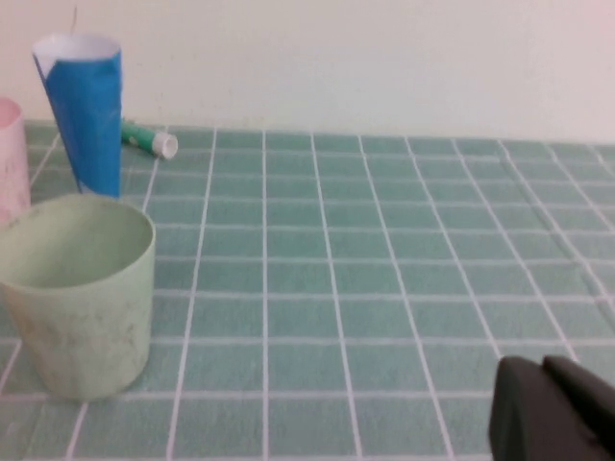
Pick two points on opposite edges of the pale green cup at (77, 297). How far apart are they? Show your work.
Actual size ≈ 11.1 cm
Edges: (77, 194), (77, 400)
Size in the image = 400 - 194 = 206 px
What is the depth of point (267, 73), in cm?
57.9
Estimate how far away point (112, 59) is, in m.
0.384
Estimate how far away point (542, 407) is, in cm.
9.1
